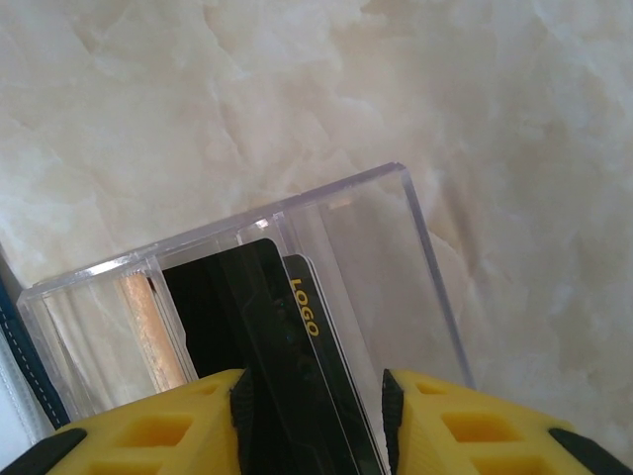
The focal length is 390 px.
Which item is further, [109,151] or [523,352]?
[523,352]

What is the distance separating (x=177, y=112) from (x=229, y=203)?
1.53 inches

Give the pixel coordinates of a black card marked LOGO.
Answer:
(296,357)

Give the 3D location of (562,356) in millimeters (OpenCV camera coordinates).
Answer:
(119, 56, 187)

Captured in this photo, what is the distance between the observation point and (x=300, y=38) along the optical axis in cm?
15.6

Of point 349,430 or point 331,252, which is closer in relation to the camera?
point 349,430

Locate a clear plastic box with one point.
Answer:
(381,246)

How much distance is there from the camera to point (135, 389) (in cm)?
14.2

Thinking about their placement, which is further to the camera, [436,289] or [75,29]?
[436,289]

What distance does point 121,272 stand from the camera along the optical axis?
141 mm

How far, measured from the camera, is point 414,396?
7.6 centimetres

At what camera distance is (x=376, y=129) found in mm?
163

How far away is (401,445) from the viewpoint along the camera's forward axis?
3.25 inches

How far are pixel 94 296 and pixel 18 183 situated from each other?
0.046 meters

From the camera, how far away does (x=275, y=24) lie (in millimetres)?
153

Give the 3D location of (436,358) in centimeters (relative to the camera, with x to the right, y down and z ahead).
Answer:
(5.3, 5.1, 17.1)

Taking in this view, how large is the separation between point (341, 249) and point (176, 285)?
75mm

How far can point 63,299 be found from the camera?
0.137 metres

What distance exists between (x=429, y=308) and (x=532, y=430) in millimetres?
108
